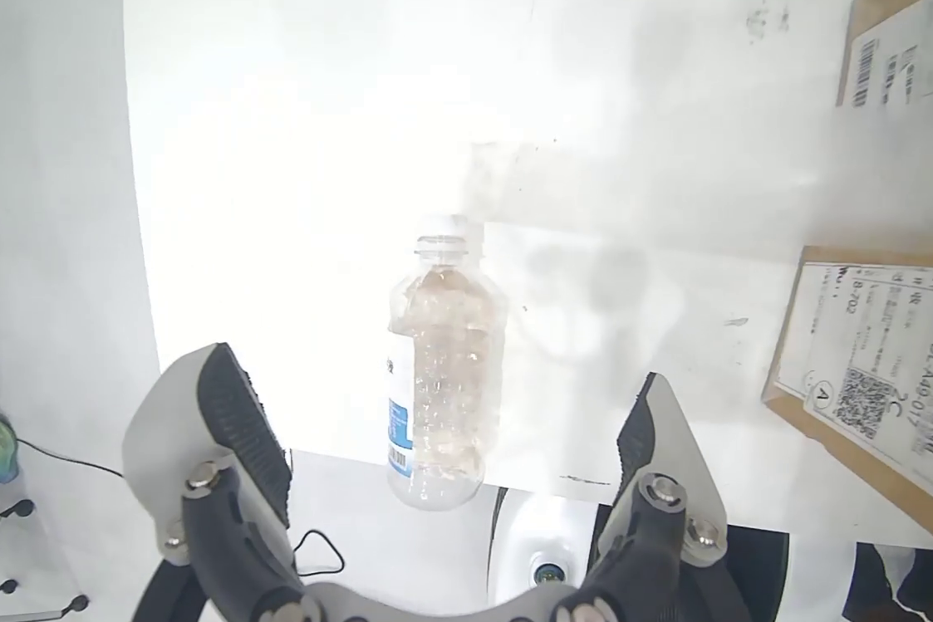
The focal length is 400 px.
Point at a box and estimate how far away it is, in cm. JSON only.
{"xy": [879, 367], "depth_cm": 16.2}
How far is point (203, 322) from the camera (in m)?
0.311
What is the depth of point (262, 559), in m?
0.075
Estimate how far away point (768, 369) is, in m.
0.244
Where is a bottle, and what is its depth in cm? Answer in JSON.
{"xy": [444, 361], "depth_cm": 20.5}
